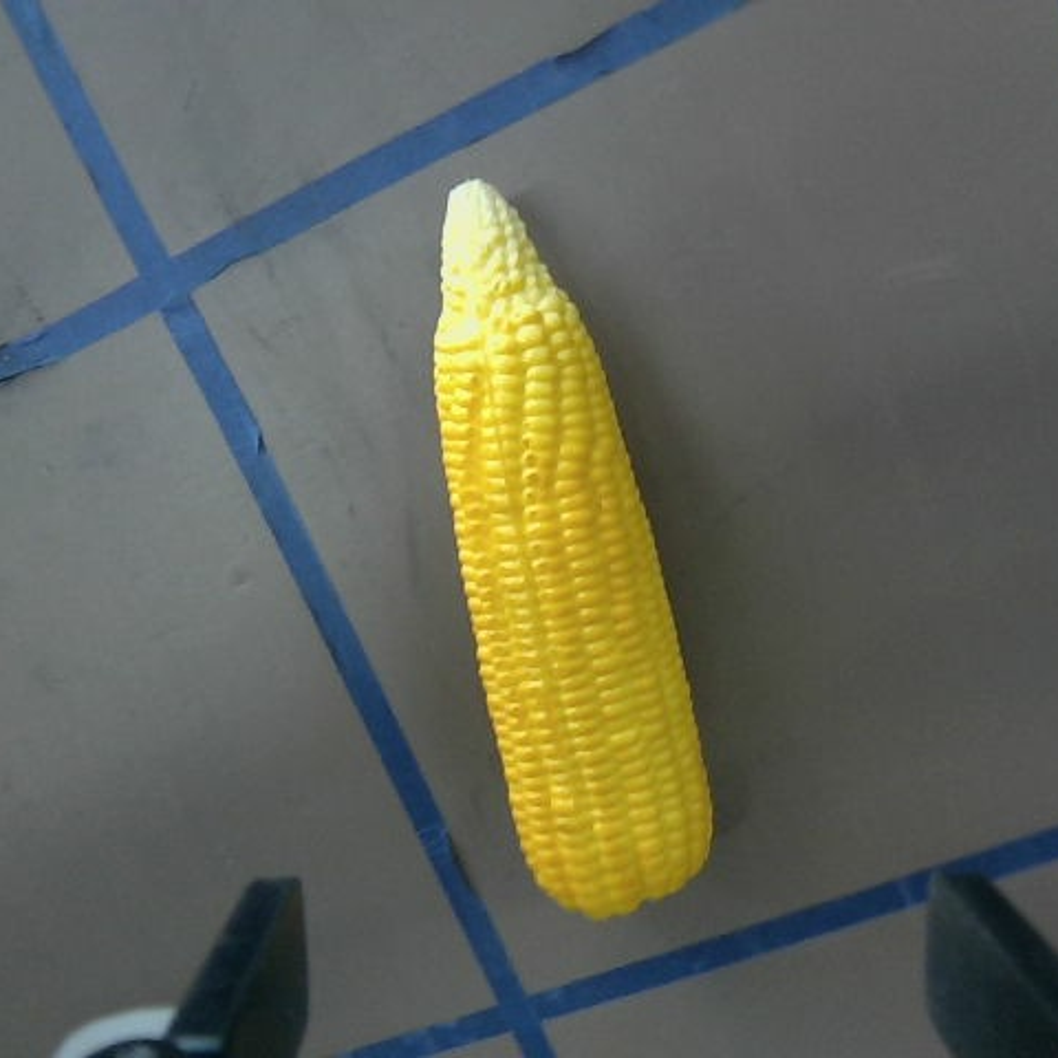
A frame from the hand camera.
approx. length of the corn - 180 mm
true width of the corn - 47 mm
